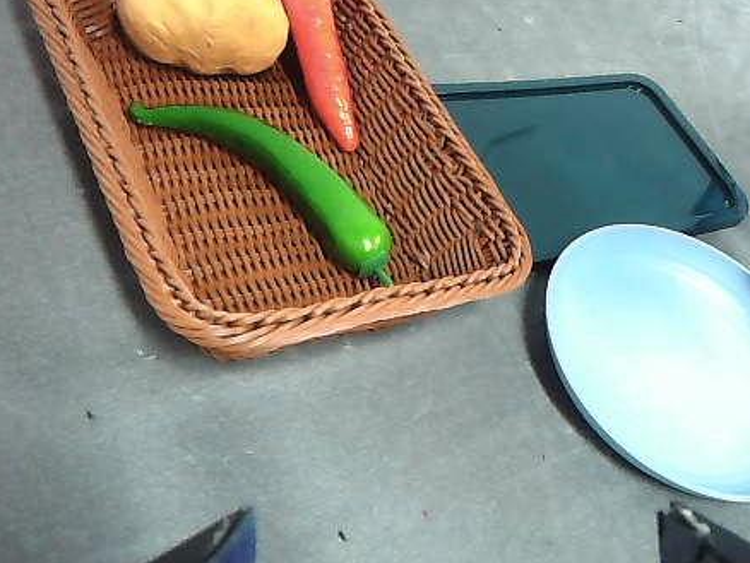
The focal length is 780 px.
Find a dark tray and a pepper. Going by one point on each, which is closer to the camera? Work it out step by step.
Dark tray: pixel (586, 142), depth ≈ 58.8 cm
Pepper: pixel (269, 168), depth ≈ 42.6 cm
Comparison: 42.6 < 58.8
Answer: pepper
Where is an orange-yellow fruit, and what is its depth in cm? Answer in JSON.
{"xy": [202, 16], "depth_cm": 42.7}
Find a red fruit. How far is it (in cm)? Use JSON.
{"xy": [321, 50], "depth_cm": 46.4}
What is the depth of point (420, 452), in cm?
39.4
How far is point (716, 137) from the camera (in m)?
0.663
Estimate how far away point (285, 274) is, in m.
0.408
